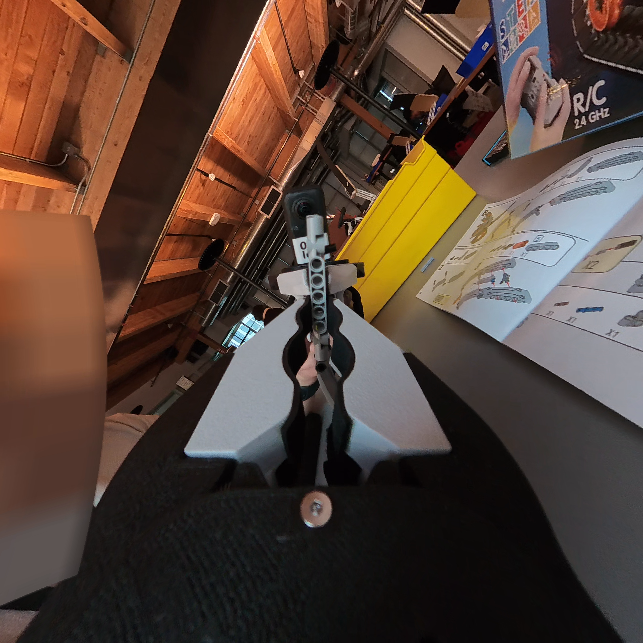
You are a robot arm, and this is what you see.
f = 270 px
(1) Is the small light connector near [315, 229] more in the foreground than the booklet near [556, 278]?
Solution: yes
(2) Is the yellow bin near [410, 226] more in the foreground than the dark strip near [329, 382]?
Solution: no
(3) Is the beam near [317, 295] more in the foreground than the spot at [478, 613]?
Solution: no
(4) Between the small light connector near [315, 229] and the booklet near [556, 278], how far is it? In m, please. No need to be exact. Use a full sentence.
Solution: The small light connector near [315, 229] lies at a distance from the booklet near [556, 278] of about 0.13 meters.
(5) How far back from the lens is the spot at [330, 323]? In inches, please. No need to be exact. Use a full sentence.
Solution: The z-distance from the camera to the spot at [330, 323] is 5 inches.
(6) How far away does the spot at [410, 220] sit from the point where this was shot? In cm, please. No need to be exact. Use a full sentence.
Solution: Relative to the camera, the spot at [410, 220] sits at a depth of 37 centimeters.
